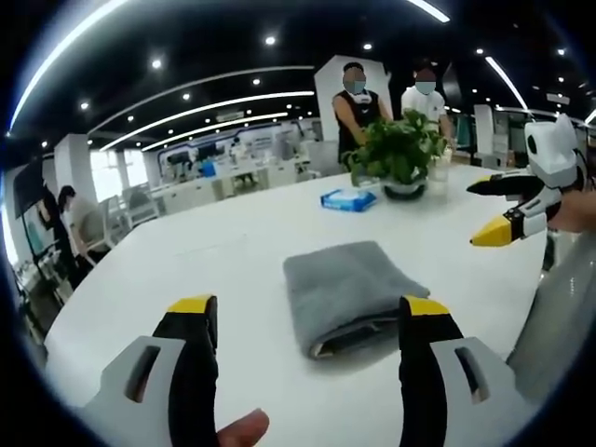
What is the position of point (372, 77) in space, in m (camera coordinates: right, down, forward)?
(1.313, -2.725, 3.016)

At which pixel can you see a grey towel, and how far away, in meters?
(349, 291), 0.217 meters

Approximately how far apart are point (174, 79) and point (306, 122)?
4.130m

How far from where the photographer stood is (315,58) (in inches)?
118.52

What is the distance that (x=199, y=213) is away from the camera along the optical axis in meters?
0.888

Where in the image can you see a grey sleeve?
(559, 307)

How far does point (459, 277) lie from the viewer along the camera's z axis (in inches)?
9.57

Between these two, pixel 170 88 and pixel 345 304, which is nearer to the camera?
pixel 345 304

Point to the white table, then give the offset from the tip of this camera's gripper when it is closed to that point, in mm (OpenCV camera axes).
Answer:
(214, 270), offset (-196, 67, 267)

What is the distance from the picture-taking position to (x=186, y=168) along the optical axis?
490.6cm

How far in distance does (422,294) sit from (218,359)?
0.873 feet

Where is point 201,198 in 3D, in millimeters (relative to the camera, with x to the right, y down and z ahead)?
(-1398, -244, 2415)

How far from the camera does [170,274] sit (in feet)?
1.269

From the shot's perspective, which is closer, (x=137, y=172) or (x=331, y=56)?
(x=331, y=56)

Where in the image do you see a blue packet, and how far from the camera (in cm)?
(348, 198), 62.4 cm

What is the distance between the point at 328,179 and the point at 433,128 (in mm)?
723

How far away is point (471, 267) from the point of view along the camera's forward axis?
0.829 ft

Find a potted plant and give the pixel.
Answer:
(399, 154)

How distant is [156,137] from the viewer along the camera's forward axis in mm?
4306

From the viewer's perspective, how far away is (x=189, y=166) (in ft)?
16.186

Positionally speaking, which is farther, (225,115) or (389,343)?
(225,115)

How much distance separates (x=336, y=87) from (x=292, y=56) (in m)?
1.060
